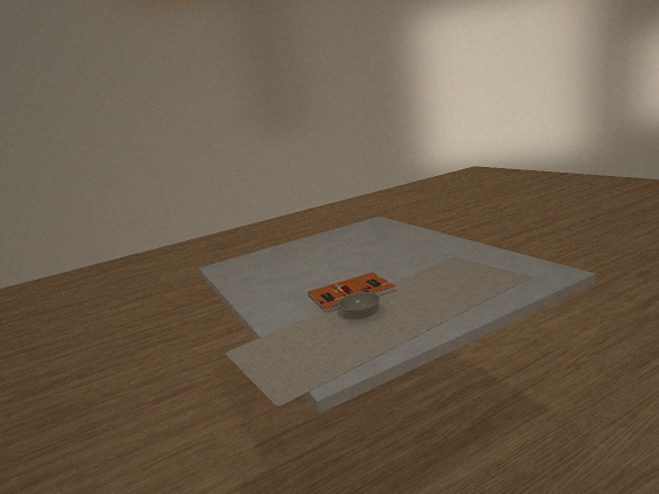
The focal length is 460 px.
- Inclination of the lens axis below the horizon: 17°
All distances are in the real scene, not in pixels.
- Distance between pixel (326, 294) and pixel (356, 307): 10.8 centimetres
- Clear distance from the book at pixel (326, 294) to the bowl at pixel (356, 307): 1.2 centimetres
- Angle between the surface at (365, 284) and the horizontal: 0°
